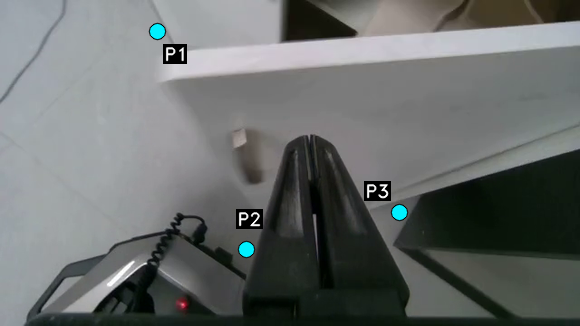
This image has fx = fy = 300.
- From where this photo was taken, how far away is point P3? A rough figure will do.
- around 97cm
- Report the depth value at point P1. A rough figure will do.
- around 95cm
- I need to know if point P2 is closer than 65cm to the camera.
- no
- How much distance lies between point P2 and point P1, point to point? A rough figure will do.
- around 75cm
